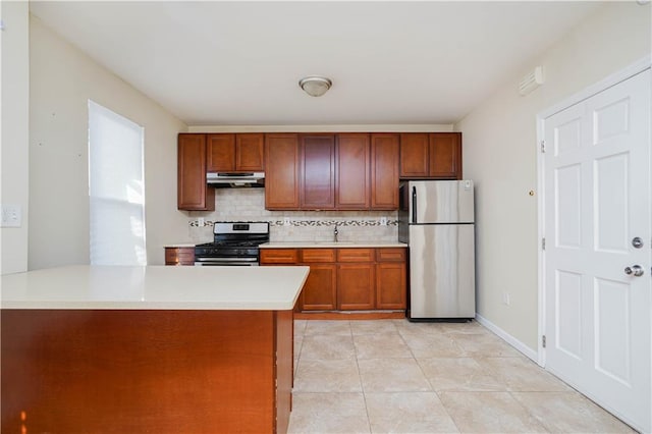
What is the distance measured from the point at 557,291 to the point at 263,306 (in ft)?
7.55

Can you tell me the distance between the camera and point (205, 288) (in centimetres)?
130

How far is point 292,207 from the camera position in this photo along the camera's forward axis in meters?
4.15

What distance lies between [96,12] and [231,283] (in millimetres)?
1984

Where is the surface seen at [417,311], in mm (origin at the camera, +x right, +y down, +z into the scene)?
(1045, 1080, 3662)

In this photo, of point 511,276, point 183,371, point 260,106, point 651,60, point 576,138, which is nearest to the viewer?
point 183,371

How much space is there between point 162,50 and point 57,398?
2314mm

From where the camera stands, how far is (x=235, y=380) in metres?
1.27

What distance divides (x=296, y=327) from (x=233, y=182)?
77.7 inches

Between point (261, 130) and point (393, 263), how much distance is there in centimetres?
247

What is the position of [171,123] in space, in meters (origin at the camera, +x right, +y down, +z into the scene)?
(-1.90, -1.15, 3.93)

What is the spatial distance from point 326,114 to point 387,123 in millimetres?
911

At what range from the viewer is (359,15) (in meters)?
2.03

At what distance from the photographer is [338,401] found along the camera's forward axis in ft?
6.72

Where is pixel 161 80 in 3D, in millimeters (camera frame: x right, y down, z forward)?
(-1528, -1263, 2969)

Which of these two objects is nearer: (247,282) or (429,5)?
(247,282)

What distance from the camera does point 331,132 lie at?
418 centimetres

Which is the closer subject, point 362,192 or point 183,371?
point 183,371

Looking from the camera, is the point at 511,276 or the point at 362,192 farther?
the point at 362,192

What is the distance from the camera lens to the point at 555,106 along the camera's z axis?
7.66ft

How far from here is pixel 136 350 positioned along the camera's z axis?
1.29 metres

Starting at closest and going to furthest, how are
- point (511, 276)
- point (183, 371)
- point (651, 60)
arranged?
point (183, 371) → point (651, 60) → point (511, 276)

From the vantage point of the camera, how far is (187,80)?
2.98 meters
